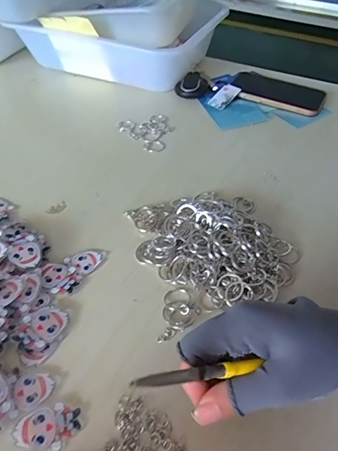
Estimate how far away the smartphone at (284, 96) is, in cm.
59.2
